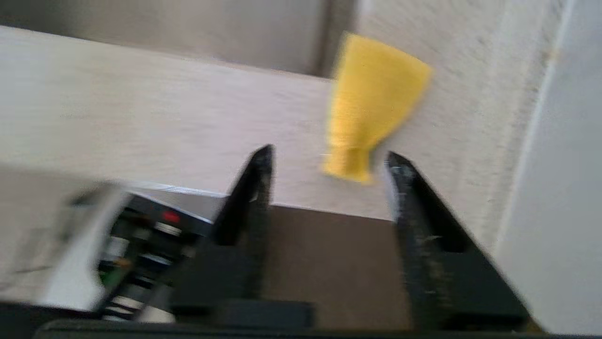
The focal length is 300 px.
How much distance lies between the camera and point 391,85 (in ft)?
0.66

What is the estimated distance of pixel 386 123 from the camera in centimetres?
21.0

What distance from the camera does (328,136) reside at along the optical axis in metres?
0.22

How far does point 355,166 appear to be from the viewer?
8.54 inches

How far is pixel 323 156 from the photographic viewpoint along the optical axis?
221 mm
